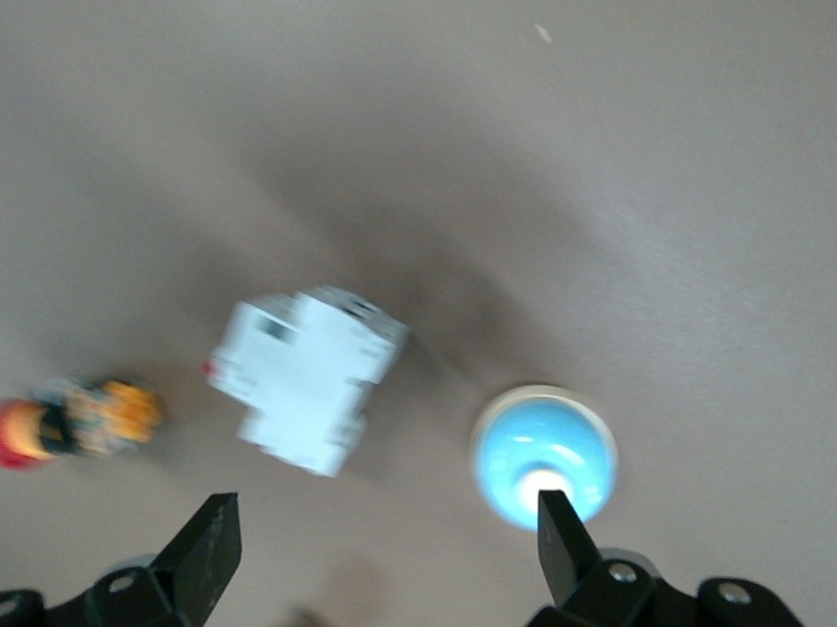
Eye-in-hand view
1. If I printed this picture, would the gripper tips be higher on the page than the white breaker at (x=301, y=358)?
No.
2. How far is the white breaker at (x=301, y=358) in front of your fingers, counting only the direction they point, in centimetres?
Around 6.2 centimetres forward.
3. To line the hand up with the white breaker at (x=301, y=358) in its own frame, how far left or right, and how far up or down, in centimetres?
Go 4.1 centimetres left and 3.4 centimetres up.
